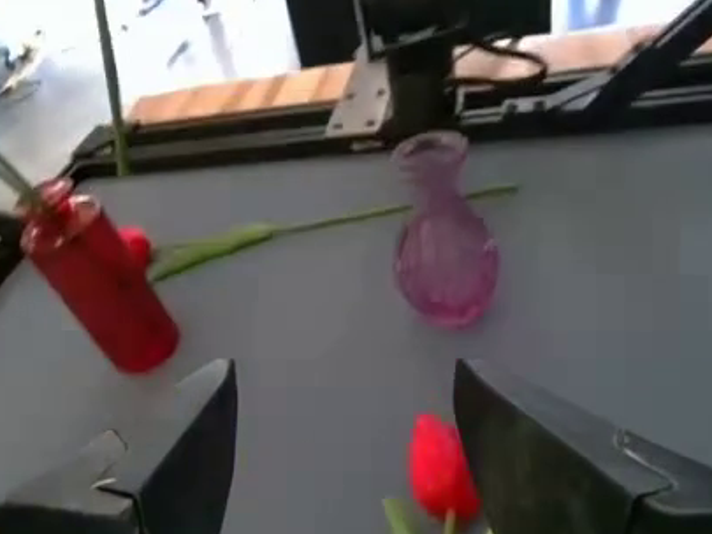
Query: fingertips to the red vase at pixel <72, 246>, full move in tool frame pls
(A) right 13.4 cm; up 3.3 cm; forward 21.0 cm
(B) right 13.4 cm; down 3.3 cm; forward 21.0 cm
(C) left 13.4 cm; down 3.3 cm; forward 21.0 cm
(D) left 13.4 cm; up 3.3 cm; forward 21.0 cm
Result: C
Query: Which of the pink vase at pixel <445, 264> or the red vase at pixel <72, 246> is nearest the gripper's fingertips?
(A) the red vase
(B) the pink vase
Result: B
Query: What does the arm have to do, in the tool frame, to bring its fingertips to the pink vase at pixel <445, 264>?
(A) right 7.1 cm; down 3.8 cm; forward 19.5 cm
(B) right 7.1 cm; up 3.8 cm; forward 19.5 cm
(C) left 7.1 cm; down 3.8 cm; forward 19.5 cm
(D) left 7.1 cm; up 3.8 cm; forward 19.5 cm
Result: A
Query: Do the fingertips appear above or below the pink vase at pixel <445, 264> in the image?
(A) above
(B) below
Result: B
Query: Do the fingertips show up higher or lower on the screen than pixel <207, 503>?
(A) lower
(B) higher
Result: B
